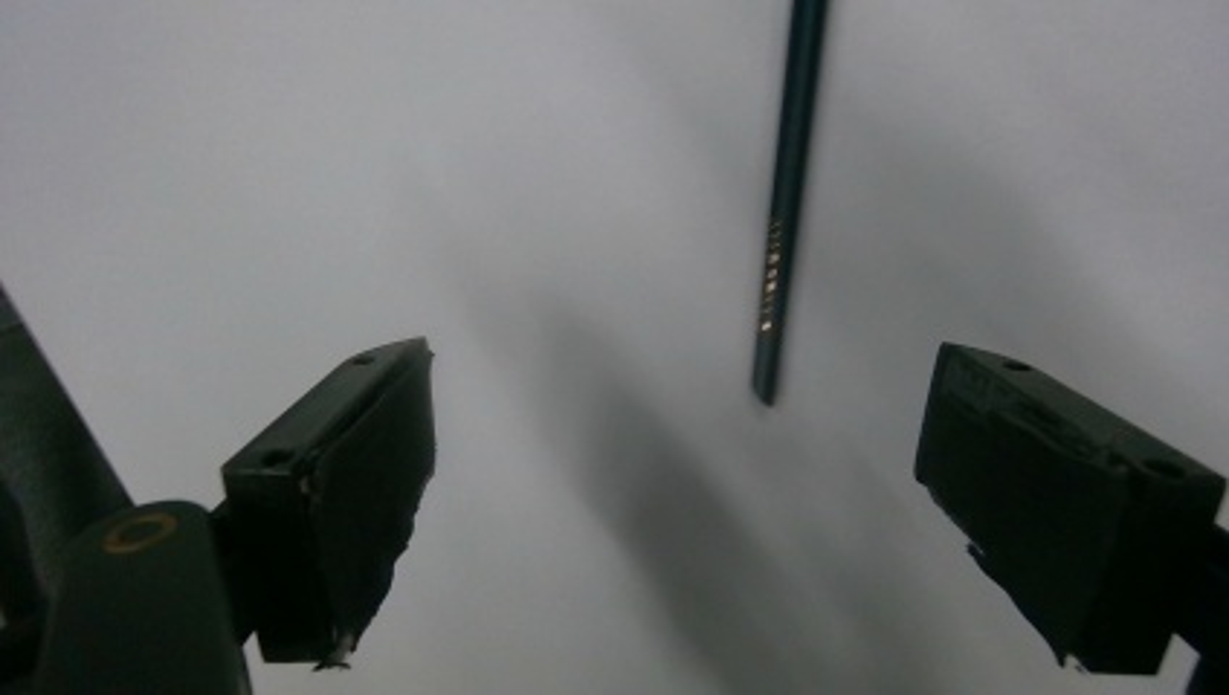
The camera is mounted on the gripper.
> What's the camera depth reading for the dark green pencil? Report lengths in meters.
0.138m
